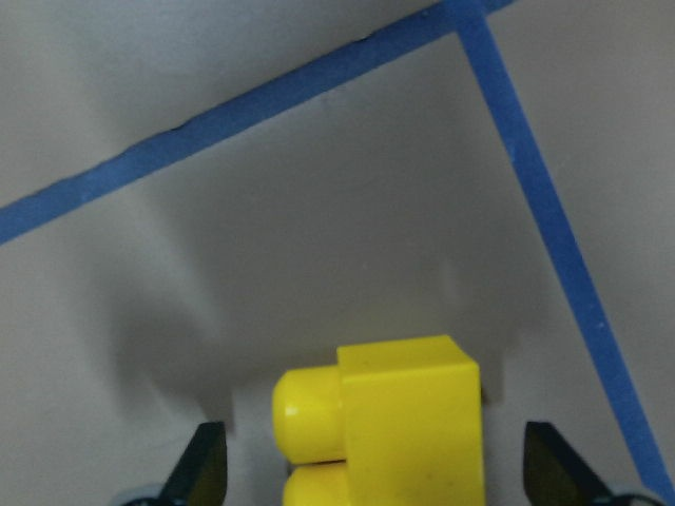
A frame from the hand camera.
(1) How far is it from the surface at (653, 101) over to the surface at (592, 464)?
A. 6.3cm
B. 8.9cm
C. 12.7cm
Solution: C. 12.7cm
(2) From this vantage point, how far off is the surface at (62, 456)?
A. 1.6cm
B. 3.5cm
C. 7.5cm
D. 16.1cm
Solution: D. 16.1cm
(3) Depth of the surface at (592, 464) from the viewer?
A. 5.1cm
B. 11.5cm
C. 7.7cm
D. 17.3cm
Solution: D. 17.3cm
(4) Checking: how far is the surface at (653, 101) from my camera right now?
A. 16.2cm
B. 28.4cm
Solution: A. 16.2cm
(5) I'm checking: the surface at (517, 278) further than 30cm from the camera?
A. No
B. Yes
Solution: A. No
